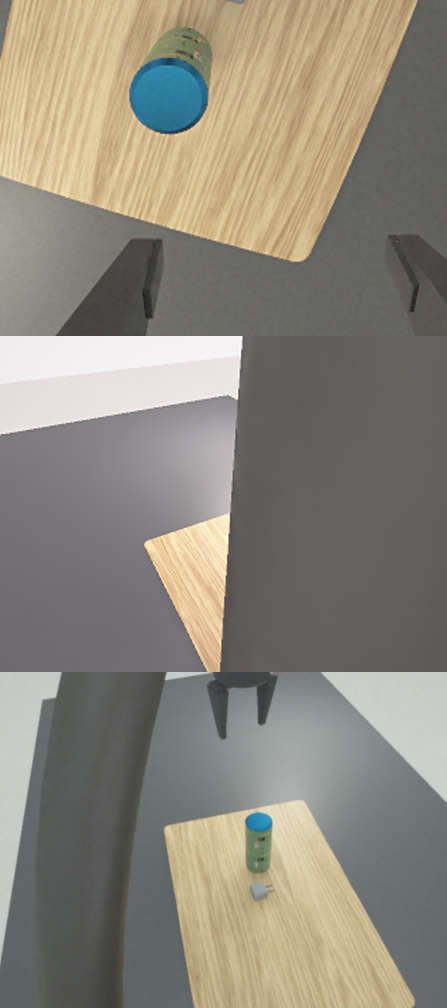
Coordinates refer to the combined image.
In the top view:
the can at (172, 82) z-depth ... 344 millimetres
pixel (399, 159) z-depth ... 514 millimetres
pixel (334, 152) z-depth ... 509 millimetres
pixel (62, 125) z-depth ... 497 millimetres
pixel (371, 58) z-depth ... 471 millimetres
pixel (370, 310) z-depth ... 590 millimetres
